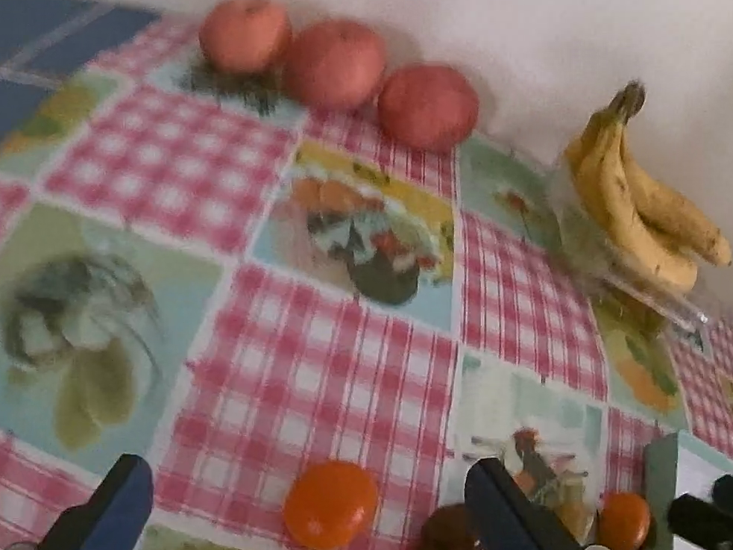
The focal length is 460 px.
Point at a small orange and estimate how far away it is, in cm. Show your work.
Position in the image: (332, 500)
Opposite edges: (291, 536), (367, 471)
Span in the image = √((367 − 291)² + (536 − 471)²) = 100 px
True span ≈ 3.6 cm
Distance = focal length × true span ÷ span in the image = 460 × 3.6 ÷ 100 = 16.6 cm
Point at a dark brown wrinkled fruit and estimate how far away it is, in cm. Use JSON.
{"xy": [448, 544], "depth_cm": 16.3}
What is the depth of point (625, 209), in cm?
25.0
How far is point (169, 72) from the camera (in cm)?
29.4
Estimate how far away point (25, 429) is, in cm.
15.6
